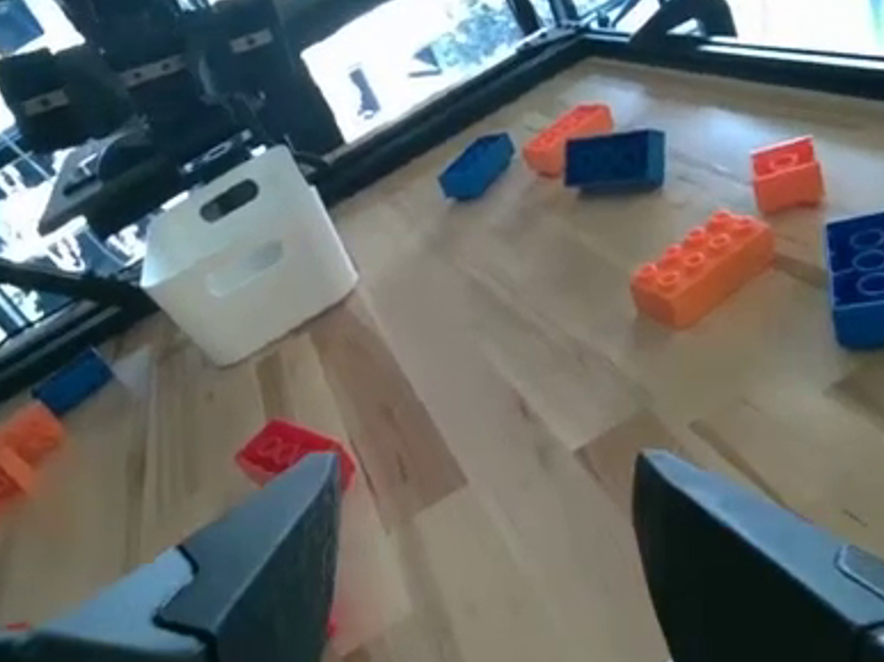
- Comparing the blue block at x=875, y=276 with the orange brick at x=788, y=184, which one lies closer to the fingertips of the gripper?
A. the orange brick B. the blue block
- B
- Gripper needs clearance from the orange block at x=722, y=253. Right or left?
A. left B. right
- A
